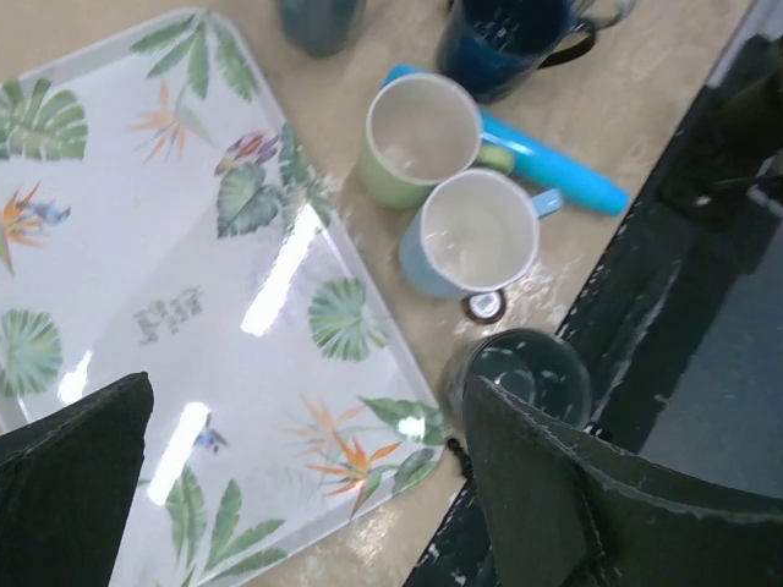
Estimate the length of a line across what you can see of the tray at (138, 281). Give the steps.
Actual size: about 44.8 cm
Edge pixels: (44, 67), (290, 555)
Apparent size = sqrt((290 - 44)^2 + (555 - 67)^2) = 546 px
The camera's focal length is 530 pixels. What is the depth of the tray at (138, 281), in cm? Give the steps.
Distance from the camera = focal length * actual size / apparent size = 530 * 44.8 / 546 = 43.5 cm
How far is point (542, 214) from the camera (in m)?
0.363
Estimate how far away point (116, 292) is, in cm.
42.7
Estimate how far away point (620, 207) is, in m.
0.451
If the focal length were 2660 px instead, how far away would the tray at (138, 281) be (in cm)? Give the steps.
Distance from the camera = focal length * actual size / apparent size = 2660 * 44.8 / 546 = 218.3 cm
